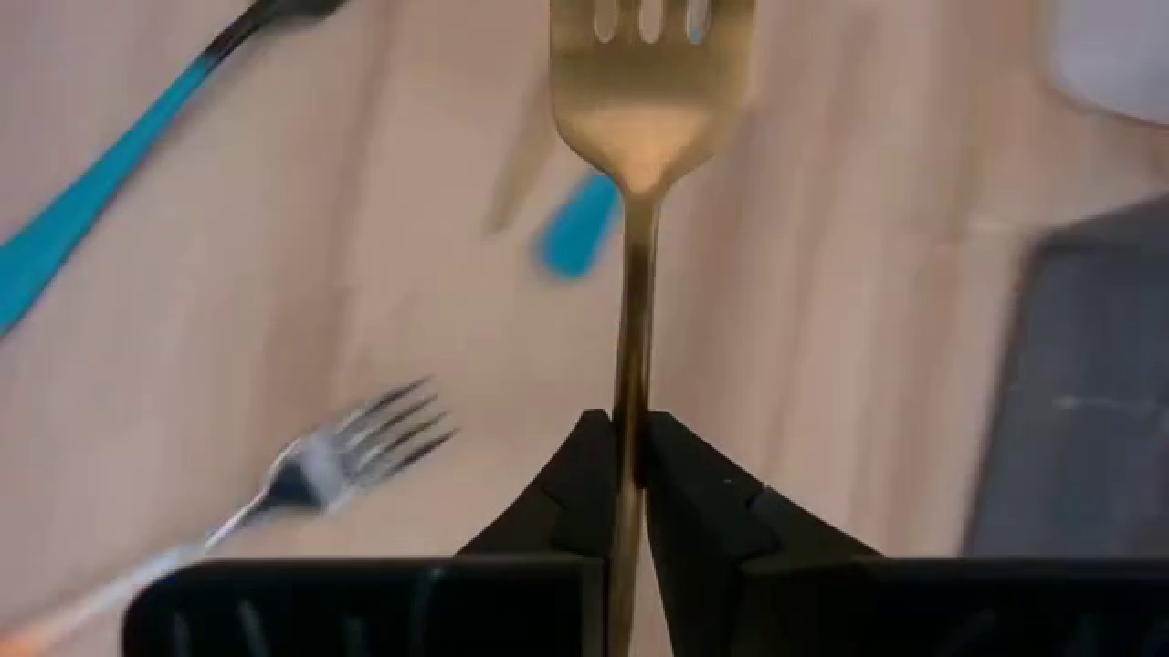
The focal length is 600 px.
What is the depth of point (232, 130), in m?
0.195
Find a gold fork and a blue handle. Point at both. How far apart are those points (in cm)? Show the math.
Gold fork: pixel (647, 97), depth: about 7.6 cm
Blue handle: pixel (578, 229), depth: about 21.1 cm
Gap across the image: about 1.2 cm
Depth gap = 21.1 - 7.6 = 13.5 cm
Total distance = sqrt(gap across the image^2 + depth gap^2) = sqrt(1.2^2 + 13.5^2) = 13.6 cm
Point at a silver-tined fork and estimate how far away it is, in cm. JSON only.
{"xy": [335, 464], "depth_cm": 19.7}
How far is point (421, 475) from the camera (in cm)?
20.1
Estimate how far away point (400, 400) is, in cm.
20.1
